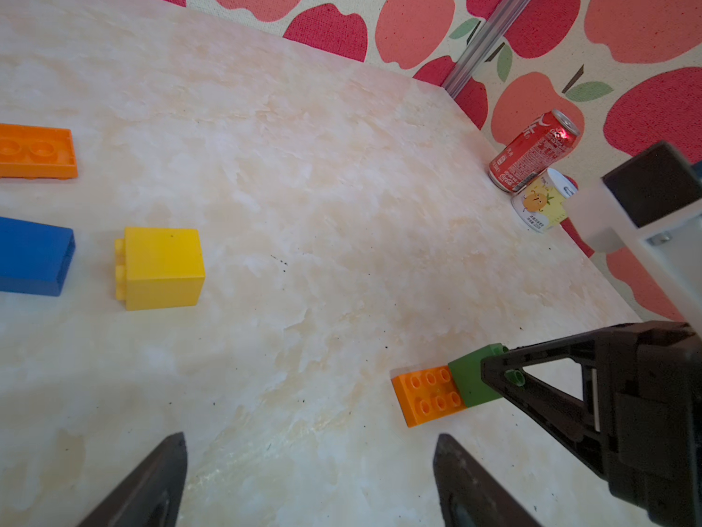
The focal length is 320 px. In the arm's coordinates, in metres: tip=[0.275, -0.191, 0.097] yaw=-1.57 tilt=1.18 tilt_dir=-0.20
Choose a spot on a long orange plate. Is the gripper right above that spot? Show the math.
Long orange plate: pixel (1, 149)
Spot straight below the gripper: (233, 482)
Gap right in the image ≈ -0.164 m
Gap up in the image ≈ 0.149 m
Image right, in the arm's axes = (cos(yaw), sin(yaw)) = (cos(-1.57), sin(-1.57)) = (0.001, -1.000)
Image up, in the arm's axes = (-sin(yaw), cos(yaw)) = (1.000, 0.001)
Move = gap right × image right + gap up × image up = -0.164 × (0.001, -1.000) + 0.149 × (1.000, 0.001) = (0.149, 0.164) m
New position = tip + move = (0.275, -0.191) + (0.149, 0.164) = (0.424, -0.027) m
Distance to move = √(0.149² + 0.164²) = 0.222 m
Lined up (within 0.02 m)? 0.222 ≥ 0.02, so no
